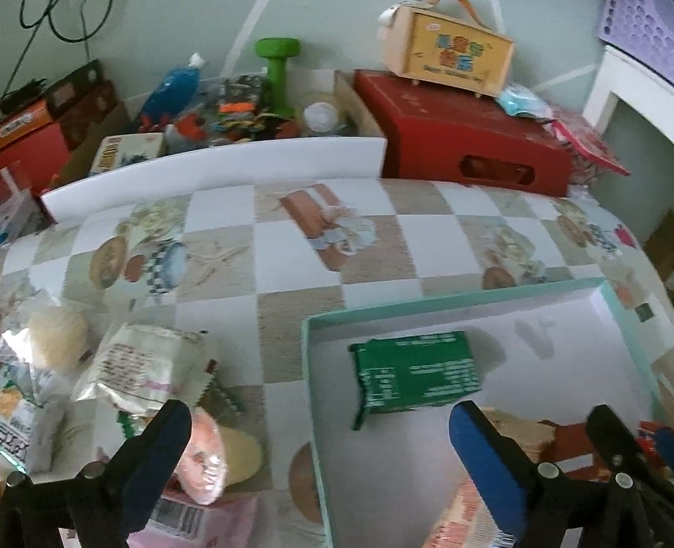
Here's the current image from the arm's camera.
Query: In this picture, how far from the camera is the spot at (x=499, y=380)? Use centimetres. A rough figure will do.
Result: roughly 19 cm
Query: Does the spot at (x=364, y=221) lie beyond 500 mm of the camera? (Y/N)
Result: N
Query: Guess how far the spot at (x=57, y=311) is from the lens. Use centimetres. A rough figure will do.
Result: roughly 15 cm
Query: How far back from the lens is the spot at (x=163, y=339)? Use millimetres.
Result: roughly 153 mm
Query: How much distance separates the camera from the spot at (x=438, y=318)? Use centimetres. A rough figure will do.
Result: roughly 21 cm
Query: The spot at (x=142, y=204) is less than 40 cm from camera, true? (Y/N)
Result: Y
